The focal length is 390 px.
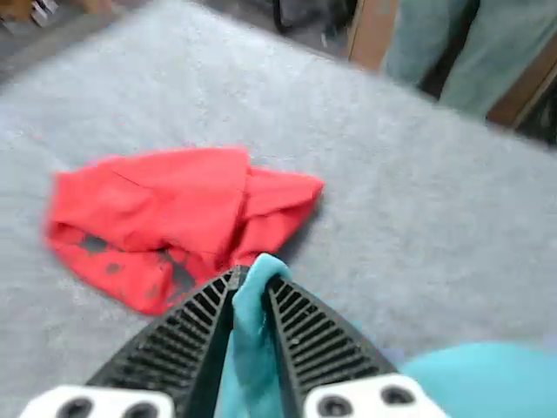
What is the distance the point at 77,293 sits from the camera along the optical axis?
294 millimetres

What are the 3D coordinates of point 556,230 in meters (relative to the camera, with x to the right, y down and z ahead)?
(0.248, 0.021, 0.342)

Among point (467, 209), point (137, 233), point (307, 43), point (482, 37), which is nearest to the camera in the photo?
point (137, 233)

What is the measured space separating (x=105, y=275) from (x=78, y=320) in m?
0.037

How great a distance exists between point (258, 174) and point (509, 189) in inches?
9.13

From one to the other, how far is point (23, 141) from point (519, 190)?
1.507ft

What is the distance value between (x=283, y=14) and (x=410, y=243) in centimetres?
147.9

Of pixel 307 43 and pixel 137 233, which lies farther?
pixel 307 43

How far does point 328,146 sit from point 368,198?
0.216 ft

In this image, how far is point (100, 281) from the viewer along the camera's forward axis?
28.3 cm

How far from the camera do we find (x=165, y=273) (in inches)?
10.85

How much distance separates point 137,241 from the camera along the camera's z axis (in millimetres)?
282

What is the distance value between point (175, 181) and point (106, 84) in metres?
0.184

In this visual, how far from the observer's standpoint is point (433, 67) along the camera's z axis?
2.956 feet

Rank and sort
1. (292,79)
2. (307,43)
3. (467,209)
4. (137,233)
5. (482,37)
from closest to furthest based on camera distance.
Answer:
1. (137,233)
2. (467,209)
3. (292,79)
4. (482,37)
5. (307,43)

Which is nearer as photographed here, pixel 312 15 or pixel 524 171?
pixel 524 171

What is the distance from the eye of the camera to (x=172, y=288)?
27.8 centimetres

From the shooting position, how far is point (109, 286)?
28.1 centimetres

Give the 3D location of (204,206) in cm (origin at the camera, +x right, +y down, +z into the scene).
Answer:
(-4.6, 0.0, 28.1)

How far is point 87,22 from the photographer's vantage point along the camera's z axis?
1.504m

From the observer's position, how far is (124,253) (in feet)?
0.939

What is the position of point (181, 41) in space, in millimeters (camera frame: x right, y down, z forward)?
(-100, -189, 456)

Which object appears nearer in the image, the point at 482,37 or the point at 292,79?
the point at 292,79
